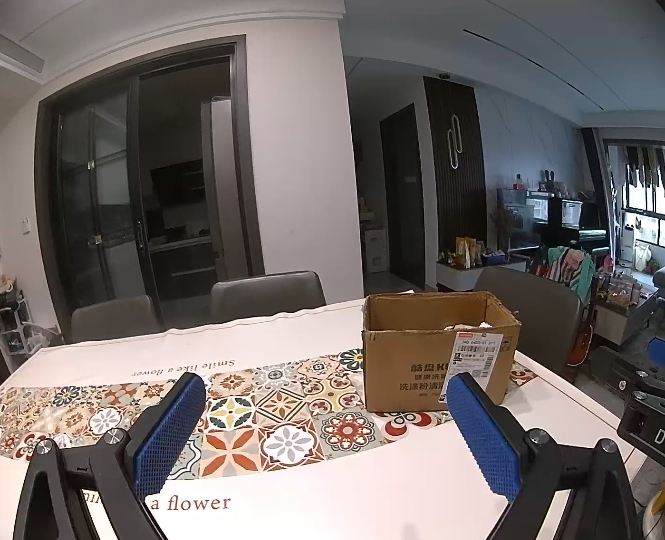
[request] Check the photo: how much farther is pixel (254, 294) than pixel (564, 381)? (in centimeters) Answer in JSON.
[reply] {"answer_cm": 51}
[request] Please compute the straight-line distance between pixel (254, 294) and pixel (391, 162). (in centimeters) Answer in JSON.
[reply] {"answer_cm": 321}
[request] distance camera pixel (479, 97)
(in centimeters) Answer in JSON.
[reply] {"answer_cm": 258}
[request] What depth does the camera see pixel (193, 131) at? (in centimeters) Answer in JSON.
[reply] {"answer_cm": 268}
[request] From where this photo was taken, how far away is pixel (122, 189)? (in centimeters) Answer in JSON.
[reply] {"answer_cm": 143}
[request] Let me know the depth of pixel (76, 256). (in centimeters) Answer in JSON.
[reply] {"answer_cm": 141}
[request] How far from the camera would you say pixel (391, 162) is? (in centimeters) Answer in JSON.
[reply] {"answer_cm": 356}
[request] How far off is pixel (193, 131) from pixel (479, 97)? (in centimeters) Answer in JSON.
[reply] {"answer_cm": 319}
